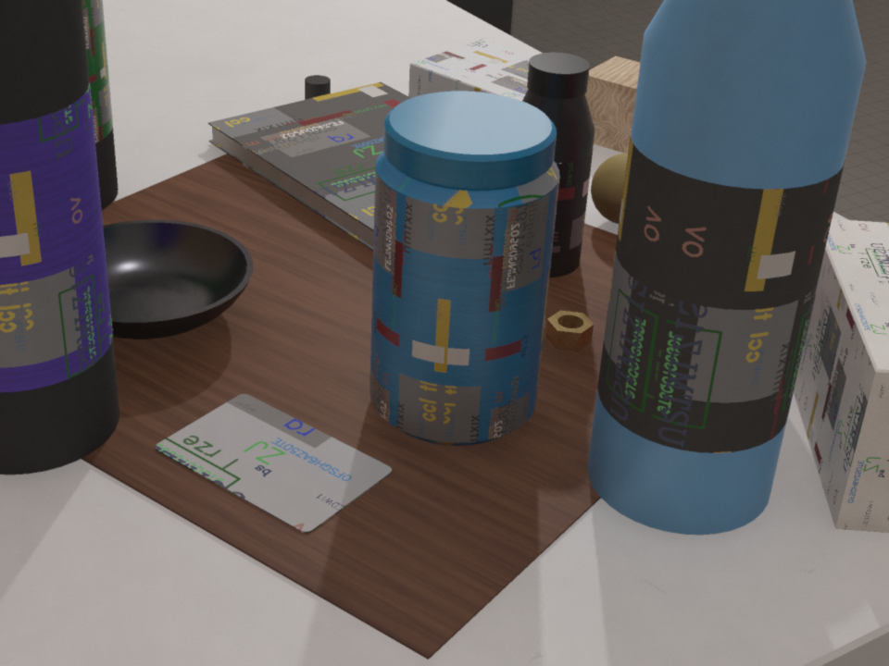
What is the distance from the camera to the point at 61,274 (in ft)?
1.668

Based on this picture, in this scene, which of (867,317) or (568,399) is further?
(568,399)

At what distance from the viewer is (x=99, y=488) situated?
539 millimetres

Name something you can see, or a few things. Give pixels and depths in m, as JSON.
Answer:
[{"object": "bowl", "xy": [170, 276], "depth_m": 0.676}, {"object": "jar", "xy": [461, 265], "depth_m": 0.521}]

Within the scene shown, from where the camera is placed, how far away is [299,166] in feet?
2.546

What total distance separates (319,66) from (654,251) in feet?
1.731

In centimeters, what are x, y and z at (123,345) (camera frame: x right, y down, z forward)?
(-14.9, 0.6, 62.8)

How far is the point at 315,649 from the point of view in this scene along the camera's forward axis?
0.470 metres

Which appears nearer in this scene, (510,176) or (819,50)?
(819,50)

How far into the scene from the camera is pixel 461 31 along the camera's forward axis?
3.391ft

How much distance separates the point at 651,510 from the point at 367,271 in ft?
0.764

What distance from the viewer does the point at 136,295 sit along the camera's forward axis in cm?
66.0

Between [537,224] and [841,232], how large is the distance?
156mm

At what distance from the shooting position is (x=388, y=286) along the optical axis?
54.4cm

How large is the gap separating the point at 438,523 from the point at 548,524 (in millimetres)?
44

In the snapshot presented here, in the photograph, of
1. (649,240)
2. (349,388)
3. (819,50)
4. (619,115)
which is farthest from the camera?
(619,115)

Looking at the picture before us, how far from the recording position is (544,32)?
12.045 feet

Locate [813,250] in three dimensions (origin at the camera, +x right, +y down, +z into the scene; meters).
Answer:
(0.130, -0.029, 0.477)
